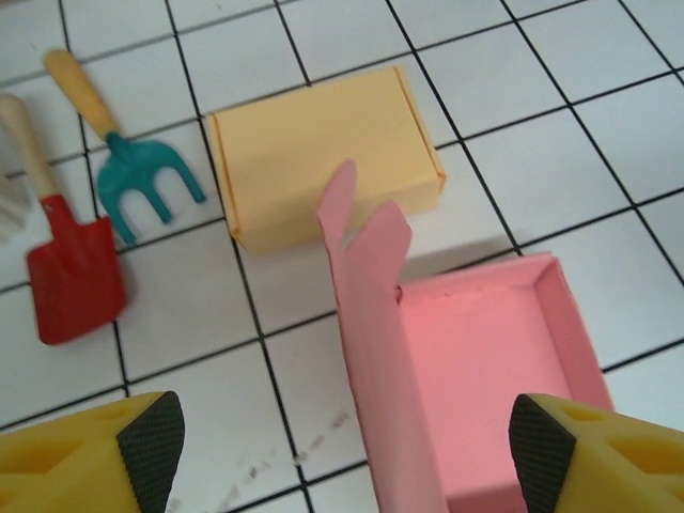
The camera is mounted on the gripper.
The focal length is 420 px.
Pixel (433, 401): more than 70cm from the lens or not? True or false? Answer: false
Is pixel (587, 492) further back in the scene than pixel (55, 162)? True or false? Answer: false
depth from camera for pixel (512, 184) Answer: About 33.2cm.
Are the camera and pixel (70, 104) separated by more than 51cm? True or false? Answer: false
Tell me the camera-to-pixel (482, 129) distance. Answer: Roughly 34.9cm from the viewpoint.
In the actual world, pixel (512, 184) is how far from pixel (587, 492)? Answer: The distance is about 29.9cm.
